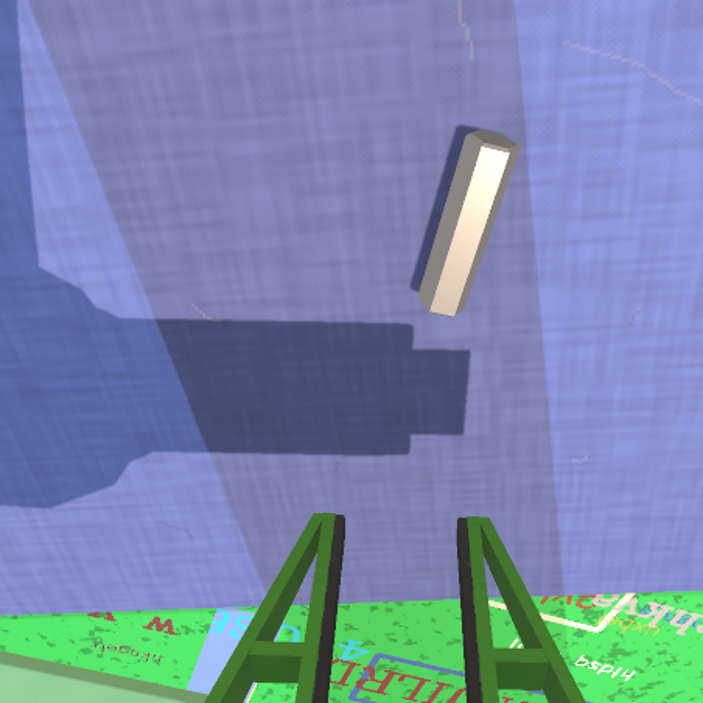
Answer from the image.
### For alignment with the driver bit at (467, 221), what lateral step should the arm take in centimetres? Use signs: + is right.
+1.1

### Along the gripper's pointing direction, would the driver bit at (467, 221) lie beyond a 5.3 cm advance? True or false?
False.

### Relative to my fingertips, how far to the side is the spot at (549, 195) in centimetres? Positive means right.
+2.6

